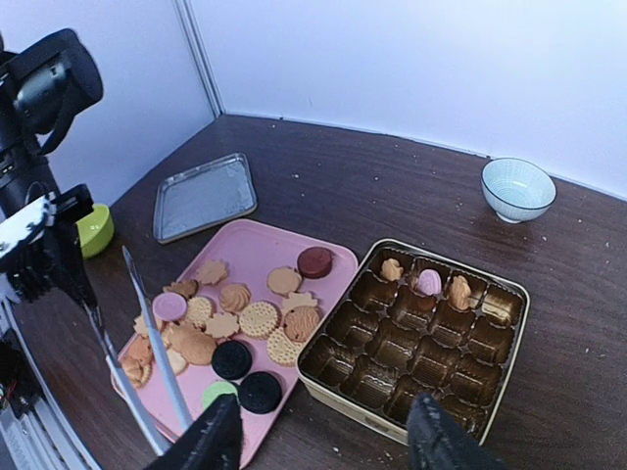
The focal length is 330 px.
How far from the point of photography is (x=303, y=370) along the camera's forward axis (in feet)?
0.92

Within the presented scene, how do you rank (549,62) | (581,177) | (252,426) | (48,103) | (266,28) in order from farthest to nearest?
(266,28) > (581,177) > (549,62) > (252,426) > (48,103)

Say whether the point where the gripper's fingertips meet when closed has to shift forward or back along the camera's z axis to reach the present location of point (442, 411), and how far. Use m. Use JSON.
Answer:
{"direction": "back", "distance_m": 0.018}

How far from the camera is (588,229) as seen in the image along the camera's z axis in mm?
386

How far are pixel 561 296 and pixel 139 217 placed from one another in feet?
2.27

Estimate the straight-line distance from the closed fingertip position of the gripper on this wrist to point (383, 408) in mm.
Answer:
185

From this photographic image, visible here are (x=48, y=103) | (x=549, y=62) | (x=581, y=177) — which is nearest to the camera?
(x=48, y=103)

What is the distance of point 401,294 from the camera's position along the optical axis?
325mm

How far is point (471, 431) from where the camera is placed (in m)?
0.22

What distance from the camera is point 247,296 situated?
40.2 cm

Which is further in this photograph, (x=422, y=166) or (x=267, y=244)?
(x=422, y=166)

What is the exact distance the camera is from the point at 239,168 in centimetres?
61.4

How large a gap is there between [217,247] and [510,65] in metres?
0.54

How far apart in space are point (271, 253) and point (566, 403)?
41.0 centimetres

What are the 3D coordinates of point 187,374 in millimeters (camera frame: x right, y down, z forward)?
(-151, 164, 342)

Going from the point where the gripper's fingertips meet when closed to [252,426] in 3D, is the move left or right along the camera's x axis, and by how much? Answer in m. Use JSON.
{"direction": "left", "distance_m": 0.068}

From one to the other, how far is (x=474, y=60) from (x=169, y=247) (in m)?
0.58

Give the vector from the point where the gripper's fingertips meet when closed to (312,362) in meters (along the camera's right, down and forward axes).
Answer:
(-0.007, 0.066, 0.200)

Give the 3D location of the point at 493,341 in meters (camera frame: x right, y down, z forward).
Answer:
(0.164, 0.102, 0.271)

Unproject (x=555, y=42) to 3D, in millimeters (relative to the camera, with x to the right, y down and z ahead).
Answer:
(359, -287, 355)

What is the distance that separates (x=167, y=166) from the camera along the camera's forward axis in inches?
26.89

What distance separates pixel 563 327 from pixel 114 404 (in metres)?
0.55

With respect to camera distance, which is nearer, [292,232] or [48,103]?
[48,103]

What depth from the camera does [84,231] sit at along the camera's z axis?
0.54 metres

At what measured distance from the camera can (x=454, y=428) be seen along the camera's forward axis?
6.6 centimetres

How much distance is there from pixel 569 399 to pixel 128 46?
969 mm
